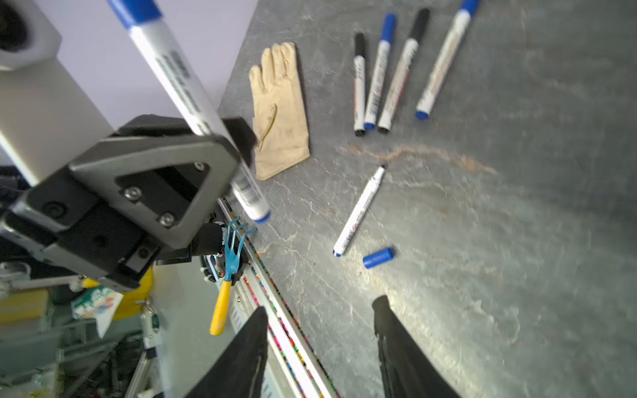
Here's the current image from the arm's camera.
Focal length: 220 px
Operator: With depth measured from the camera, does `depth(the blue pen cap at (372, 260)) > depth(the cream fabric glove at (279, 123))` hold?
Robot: No.
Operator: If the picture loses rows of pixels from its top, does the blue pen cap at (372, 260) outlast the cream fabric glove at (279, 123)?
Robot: Yes.
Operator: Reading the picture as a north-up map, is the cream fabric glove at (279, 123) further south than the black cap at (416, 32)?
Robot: Yes.
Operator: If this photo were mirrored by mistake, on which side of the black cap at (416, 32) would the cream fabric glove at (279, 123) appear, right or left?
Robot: Right.
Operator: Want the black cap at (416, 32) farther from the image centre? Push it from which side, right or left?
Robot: Left.
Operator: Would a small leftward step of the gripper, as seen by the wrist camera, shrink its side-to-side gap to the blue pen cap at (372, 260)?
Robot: No.
